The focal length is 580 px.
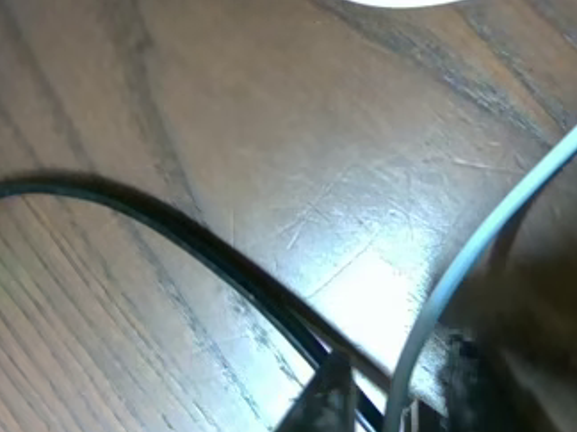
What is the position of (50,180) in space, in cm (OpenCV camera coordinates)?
(-5.8, -0.9, 15.5)

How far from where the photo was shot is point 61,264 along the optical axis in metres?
0.158

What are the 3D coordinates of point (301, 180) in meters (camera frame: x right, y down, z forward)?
(0.003, -0.007, 0.120)

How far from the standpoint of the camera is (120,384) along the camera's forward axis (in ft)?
0.503

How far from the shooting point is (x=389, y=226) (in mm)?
112

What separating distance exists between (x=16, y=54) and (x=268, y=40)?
72mm

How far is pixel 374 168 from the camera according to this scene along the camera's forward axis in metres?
0.112

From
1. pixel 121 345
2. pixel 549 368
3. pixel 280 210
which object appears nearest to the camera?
pixel 549 368

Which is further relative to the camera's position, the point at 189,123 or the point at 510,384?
the point at 189,123

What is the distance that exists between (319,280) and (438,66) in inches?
1.95

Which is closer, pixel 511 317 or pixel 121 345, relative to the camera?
pixel 511 317

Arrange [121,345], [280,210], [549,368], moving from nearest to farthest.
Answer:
[549,368]
[280,210]
[121,345]

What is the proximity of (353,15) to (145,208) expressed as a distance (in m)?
0.067

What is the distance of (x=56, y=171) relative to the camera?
0.154 m

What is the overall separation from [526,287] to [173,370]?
0.281 feet

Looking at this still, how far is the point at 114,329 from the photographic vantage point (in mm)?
152

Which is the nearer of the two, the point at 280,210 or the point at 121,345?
the point at 280,210

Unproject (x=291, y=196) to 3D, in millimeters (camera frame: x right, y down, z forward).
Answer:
(1, -4, 122)

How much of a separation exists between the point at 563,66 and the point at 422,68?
2.5cm

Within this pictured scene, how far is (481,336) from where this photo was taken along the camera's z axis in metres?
0.106

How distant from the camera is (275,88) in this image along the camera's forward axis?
0.120 m

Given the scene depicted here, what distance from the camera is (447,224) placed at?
10.6 centimetres

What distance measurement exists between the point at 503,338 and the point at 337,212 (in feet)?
0.133
